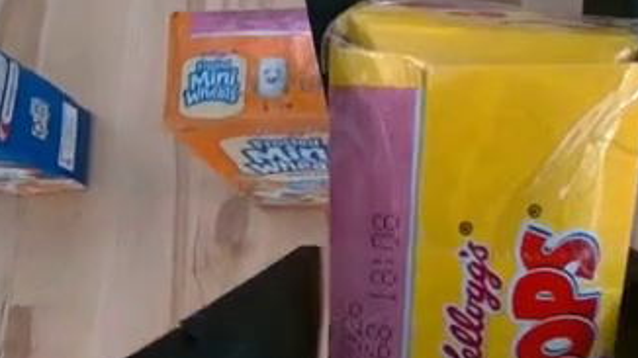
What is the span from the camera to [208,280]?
0.33 metres

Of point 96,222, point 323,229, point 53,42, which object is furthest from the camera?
point 53,42

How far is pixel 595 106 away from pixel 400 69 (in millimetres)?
26

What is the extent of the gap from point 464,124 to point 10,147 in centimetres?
25.5

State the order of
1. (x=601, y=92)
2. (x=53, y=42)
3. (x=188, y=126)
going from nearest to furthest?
1. (x=601, y=92)
2. (x=188, y=126)
3. (x=53, y=42)

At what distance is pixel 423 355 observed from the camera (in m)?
0.09

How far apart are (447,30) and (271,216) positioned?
25.2 centimetres

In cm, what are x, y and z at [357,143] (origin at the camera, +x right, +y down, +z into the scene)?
(0.5, -0.5, 8.6)

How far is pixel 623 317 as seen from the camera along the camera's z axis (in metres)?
0.09

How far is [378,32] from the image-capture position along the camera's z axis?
0.08 metres

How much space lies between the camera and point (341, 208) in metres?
0.09

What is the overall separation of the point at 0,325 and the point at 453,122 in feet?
1.05

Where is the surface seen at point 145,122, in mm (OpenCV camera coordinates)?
(-91, -31, 355)

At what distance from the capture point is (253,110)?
207 mm

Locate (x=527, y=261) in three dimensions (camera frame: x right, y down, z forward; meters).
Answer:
(0.028, 0.011, 0.083)

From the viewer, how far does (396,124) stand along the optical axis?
0.272 ft

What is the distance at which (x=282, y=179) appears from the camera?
270 millimetres

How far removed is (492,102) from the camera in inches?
3.15

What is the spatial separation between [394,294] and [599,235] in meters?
0.03

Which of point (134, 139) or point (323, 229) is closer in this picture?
point (323, 229)

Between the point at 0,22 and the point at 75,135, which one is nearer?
the point at 75,135

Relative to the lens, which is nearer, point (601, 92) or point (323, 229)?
point (601, 92)

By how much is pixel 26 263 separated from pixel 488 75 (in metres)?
0.32
